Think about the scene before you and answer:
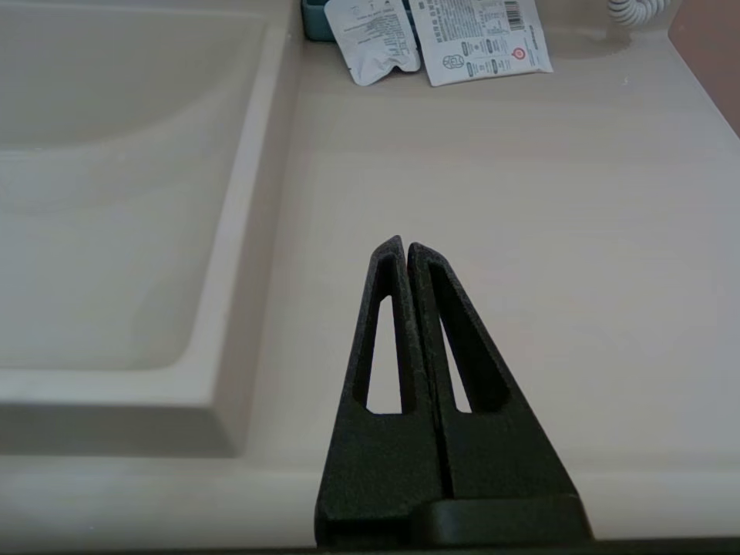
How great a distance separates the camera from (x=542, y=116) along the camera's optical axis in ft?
1.372

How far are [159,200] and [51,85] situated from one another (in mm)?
146

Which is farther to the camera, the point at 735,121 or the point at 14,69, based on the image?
the point at 735,121

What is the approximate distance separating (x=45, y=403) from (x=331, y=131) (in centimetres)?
27.6

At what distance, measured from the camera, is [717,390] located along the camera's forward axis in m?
0.275

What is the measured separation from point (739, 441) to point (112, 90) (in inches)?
20.10

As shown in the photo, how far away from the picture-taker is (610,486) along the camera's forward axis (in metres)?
0.240

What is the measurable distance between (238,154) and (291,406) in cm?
15.1

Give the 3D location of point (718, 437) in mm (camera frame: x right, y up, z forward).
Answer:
(186, -85, 259)

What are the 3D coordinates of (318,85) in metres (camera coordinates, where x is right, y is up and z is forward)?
(-0.045, 0.167, 0.431)

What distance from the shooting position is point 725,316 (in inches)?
12.01

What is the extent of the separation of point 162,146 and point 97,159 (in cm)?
6.2

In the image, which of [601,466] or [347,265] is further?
[347,265]

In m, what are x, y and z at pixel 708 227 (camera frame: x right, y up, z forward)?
(0.243, 0.036, 0.349)

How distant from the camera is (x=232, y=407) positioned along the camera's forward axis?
233 mm

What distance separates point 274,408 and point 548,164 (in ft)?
0.901

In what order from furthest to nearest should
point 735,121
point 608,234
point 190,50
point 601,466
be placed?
1. point 735,121
2. point 190,50
3. point 608,234
4. point 601,466

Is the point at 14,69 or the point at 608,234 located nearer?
the point at 608,234

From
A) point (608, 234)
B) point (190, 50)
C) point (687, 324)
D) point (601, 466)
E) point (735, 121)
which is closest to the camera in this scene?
point (601, 466)

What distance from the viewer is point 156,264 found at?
13.99 inches

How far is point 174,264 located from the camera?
35.1 centimetres

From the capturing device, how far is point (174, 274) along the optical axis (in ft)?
1.137

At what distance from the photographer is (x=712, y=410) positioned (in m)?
0.268
